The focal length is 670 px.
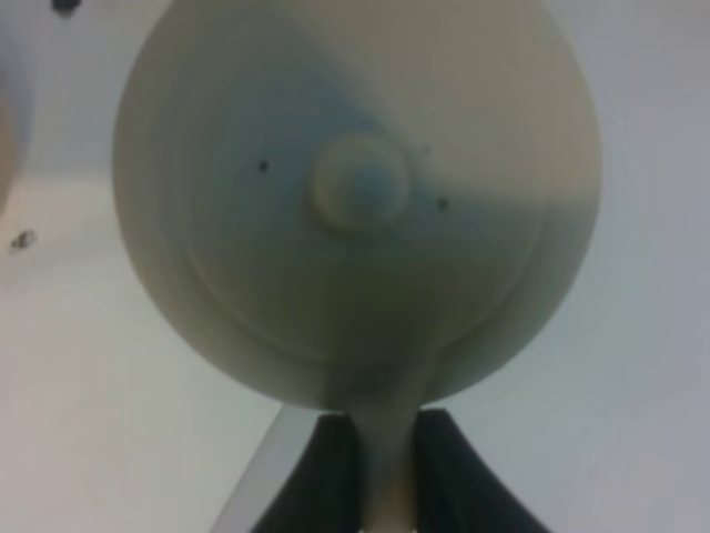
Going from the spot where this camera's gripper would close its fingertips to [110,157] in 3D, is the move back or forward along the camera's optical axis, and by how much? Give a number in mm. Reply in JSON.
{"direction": "forward", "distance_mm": 83}

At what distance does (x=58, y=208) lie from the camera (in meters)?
0.203

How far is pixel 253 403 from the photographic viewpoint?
1.365 ft

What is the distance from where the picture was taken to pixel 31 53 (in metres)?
0.164

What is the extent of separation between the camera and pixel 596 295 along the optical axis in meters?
0.329

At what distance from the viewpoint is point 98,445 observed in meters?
0.319

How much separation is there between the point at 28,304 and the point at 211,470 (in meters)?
0.255

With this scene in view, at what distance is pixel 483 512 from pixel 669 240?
0.265 m

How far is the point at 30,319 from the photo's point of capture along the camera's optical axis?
0.228 m

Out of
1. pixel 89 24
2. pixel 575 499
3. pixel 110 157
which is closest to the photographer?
pixel 89 24

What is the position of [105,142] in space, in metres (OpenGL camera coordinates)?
(-0.073, 0.038, -0.198)

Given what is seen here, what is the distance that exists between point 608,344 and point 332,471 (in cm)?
27.5

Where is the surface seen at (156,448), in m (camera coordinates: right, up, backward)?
(-0.107, -0.096, -0.366)

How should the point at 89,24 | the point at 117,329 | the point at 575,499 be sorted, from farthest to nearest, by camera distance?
the point at 575,499
the point at 117,329
the point at 89,24

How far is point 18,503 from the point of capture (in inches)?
12.01

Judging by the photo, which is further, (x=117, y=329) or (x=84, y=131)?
(x=117, y=329)

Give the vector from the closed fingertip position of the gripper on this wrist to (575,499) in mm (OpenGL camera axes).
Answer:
(123, -100, -268)

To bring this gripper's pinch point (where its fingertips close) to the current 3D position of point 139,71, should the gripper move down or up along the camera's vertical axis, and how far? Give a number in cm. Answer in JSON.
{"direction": "up", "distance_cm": 8.5}

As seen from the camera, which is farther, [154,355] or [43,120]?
[154,355]

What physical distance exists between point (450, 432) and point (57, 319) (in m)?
0.180

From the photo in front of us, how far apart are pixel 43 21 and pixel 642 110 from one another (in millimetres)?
251

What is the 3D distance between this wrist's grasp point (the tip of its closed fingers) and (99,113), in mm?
128

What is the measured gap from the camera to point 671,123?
30.0 centimetres

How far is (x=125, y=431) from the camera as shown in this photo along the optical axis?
1.080ft

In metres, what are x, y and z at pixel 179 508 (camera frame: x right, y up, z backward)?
(-0.117, -0.159, -0.454)

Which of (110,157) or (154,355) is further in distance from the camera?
(154,355)

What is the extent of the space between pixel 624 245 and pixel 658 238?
1.5cm
